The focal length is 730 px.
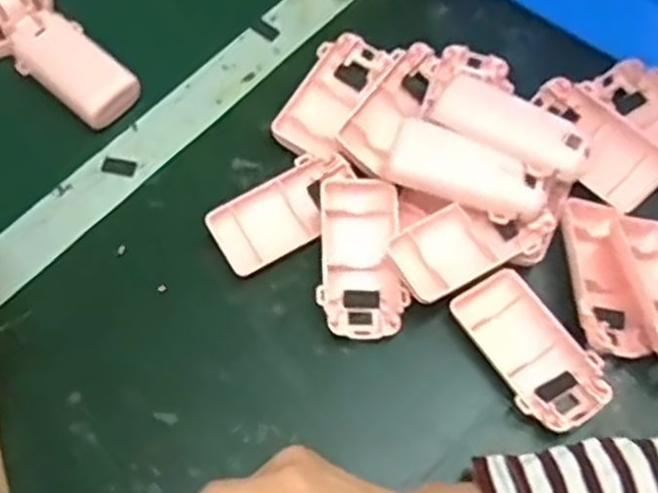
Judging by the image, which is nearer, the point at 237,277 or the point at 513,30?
the point at 237,277

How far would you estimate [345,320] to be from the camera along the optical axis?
1.386 feet

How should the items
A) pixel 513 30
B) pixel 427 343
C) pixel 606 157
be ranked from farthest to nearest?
pixel 513 30, pixel 606 157, pixel 427 343

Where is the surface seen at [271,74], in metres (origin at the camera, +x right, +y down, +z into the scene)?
(-0.040, -0.115, 0.522)

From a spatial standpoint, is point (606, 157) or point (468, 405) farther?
point (606, 157)

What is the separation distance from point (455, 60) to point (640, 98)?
126 millimetres

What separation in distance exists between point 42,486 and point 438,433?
0.725 feet

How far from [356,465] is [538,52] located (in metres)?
0.325

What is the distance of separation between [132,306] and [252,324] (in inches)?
2.97

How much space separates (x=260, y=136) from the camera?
0.496 m

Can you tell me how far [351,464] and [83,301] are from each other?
0.190 meters

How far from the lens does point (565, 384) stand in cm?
40.4

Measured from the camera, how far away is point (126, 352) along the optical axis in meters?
0.425

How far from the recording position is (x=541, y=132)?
0.445 metres

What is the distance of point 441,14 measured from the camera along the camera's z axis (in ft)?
1.813

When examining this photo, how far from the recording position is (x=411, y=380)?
0.414 meters

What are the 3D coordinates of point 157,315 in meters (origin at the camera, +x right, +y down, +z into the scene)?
(-0.103, 0.043, 0.435)

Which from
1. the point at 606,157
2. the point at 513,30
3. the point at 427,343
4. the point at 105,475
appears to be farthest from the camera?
the point at 513,30

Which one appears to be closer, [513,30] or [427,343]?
[427,343]

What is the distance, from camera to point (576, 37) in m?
0.533

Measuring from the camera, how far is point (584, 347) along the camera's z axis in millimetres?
405

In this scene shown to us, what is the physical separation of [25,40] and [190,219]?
187 millimetres

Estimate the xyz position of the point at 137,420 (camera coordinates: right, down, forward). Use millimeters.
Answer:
(-110, 100, 404)
